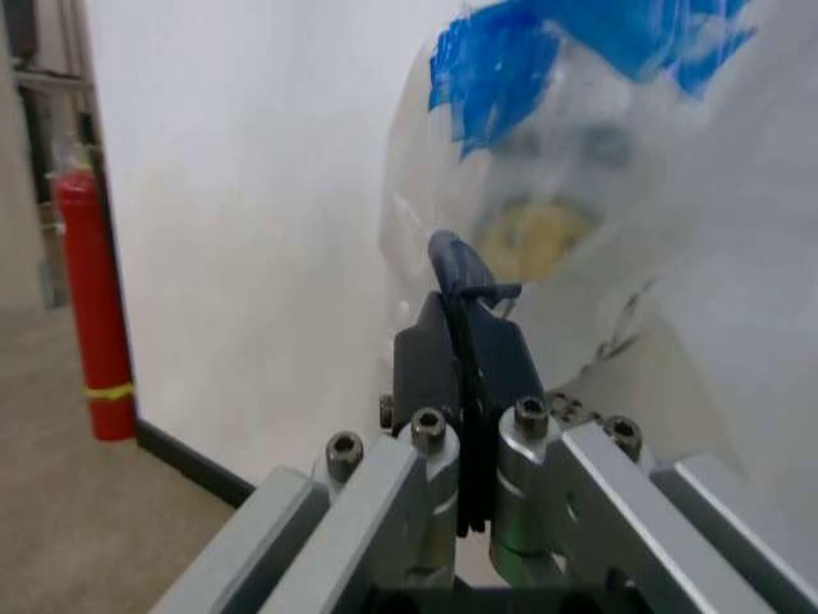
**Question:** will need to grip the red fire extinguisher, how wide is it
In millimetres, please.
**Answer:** 93

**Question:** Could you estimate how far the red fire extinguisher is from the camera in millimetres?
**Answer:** 802

